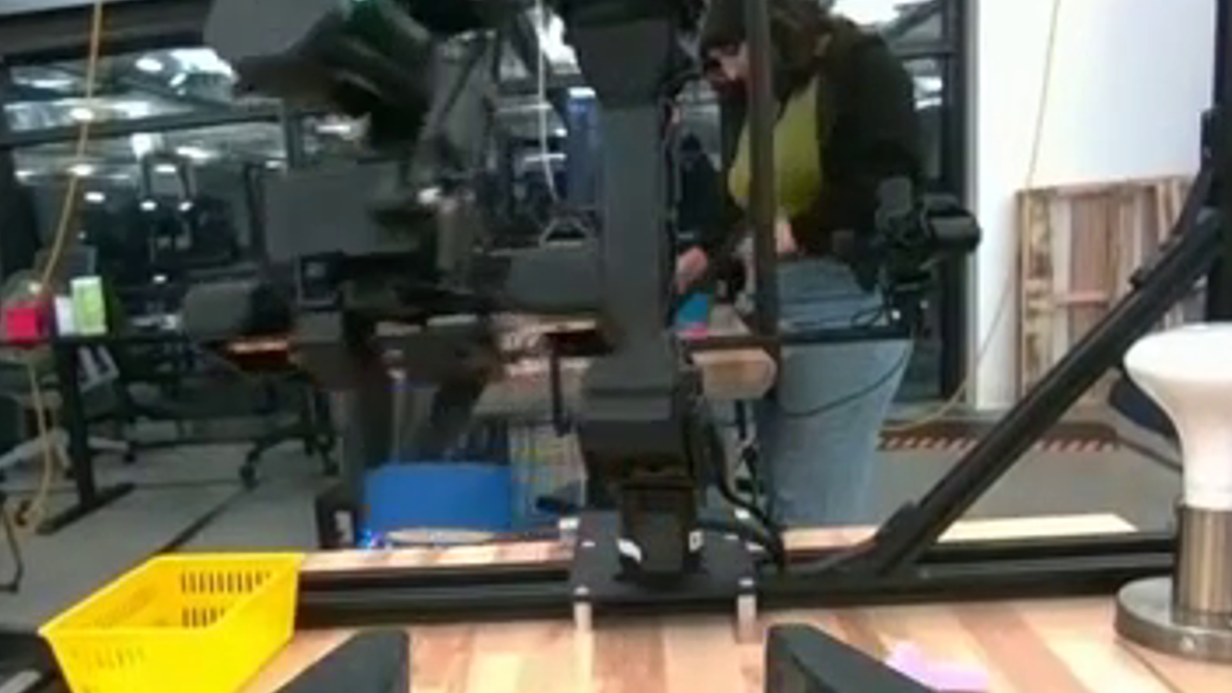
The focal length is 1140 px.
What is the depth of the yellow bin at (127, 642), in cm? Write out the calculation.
Real size ≈ 15.4 cm
Opposite edges: (43, 633), (292, 633)
Apparent size = 292 - 43 = 249 px
Depth = focal length * real size / apparent size = 1140 * 15.4 / 249 = 70.5 cm
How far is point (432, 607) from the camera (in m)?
0.787
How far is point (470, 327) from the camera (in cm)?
46.2
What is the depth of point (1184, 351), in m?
0.612
